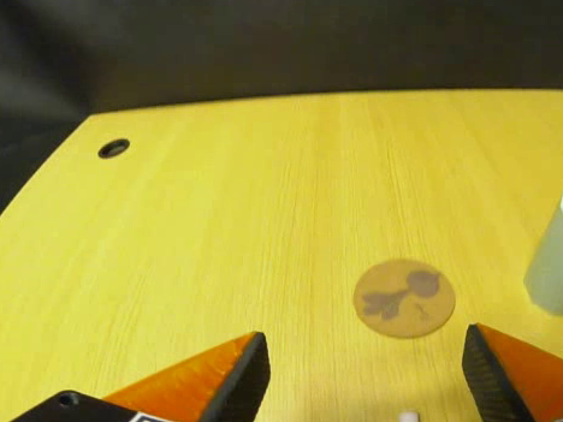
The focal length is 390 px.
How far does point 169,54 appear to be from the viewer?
0.568m

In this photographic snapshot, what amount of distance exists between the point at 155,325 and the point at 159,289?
4.6 centimetres

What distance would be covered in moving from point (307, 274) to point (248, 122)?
1.072 feet

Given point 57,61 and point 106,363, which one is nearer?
point 106,363

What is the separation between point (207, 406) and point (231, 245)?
0.302 metres

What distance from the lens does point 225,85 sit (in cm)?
61.8

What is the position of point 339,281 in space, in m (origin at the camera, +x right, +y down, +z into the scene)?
(0.052, 0.075, 0.348)

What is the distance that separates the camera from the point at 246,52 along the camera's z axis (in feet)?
1.867

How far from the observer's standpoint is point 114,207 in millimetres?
463

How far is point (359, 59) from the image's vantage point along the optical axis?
0.573m

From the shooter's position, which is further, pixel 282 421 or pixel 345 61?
pixel 345 61

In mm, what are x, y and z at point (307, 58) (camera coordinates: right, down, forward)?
(33, -279, 577)

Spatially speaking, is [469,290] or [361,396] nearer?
[361,396]

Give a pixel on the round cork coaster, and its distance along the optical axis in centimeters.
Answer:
(404,297), 32.1 centimeters

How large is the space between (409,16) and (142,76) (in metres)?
0.457

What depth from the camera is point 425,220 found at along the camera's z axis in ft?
1.297

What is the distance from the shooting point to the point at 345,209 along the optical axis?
0.424 meters

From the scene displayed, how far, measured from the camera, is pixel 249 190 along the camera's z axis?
0.462 m
